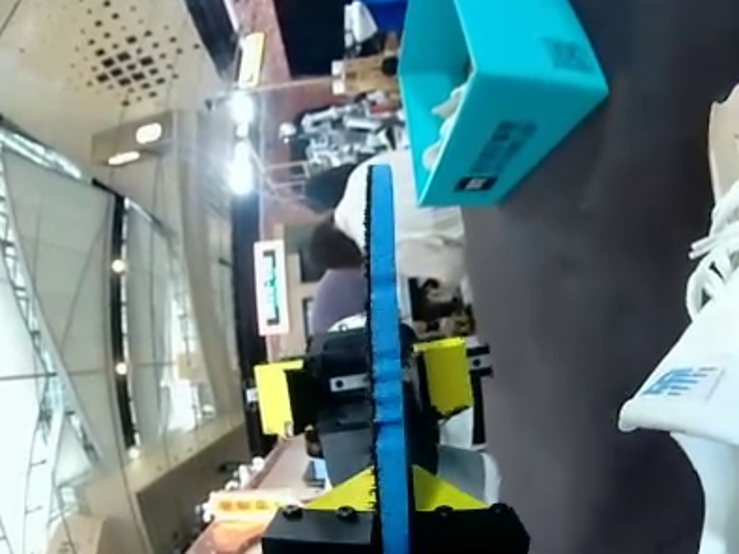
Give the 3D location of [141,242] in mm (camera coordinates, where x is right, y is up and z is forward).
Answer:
(-3888, 687, 5919)

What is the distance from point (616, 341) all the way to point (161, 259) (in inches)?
278.72

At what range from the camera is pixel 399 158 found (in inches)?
46.61

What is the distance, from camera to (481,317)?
80.6cm

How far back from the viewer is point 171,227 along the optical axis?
20.552ft

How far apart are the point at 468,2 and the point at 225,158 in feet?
22.269

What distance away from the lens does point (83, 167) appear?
5091 millimetres

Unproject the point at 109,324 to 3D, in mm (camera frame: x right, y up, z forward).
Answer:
(-4127, -619, 5229)

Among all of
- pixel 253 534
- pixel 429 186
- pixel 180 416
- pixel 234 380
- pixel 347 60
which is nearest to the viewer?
pixel 429 186

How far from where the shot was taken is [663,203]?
10.11 inches

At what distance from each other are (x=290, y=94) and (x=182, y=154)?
6.865ft

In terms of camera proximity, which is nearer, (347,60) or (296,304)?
(347,60)

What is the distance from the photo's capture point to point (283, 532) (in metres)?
0.066

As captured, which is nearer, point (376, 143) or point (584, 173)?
point (584, 173)

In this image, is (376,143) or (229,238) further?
(229,238)

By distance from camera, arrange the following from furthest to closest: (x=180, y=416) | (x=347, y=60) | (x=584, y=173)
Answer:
(x=180, y=416) > (x=347, y=60) > (x=584, y=173)

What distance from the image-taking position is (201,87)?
5642 mm

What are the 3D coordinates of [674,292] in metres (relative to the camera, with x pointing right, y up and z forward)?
(0.248, -0.005, 0.252)

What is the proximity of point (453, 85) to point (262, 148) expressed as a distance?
243.60 inches

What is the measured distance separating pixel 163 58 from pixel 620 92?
6.938 m

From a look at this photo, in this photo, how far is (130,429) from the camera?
16.509 ft

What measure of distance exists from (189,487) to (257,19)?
7850 mm

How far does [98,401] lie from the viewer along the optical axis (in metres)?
4.606
